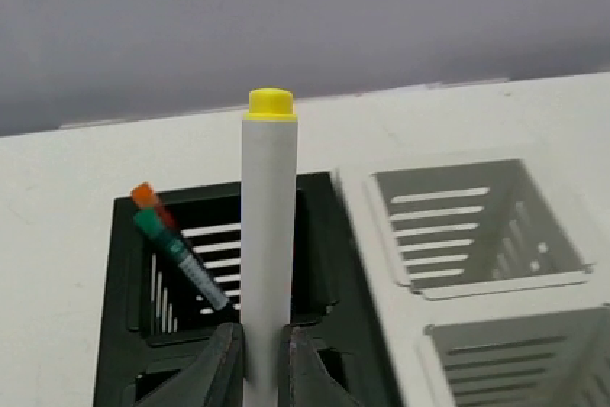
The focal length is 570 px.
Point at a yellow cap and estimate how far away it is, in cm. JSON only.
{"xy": [271, 103], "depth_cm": 13.8}
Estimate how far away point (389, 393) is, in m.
0.202
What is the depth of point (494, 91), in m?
0.548
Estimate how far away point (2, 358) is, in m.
0.373
